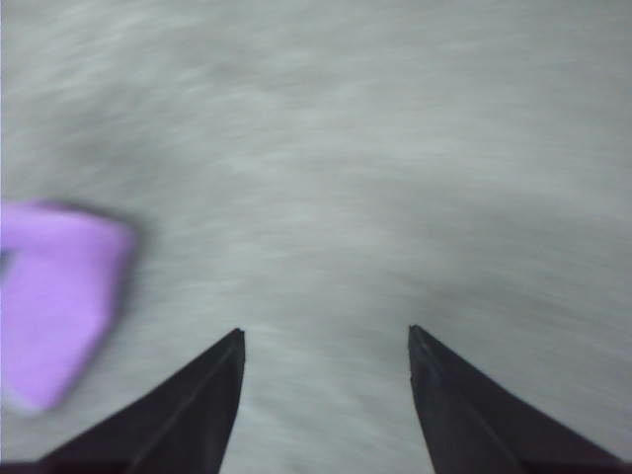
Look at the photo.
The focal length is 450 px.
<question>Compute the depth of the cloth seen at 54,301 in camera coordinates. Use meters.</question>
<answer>0.32 meters</answer>
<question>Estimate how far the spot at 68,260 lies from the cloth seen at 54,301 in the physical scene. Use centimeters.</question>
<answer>3 centimeters</answer>
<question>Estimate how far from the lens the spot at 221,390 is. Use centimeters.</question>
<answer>10 centimeters</answer>
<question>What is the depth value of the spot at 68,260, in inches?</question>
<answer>13 inches</answer>
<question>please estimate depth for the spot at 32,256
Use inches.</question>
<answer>13 inches</answer>
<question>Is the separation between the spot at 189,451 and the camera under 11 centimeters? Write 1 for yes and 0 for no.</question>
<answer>1</answer>
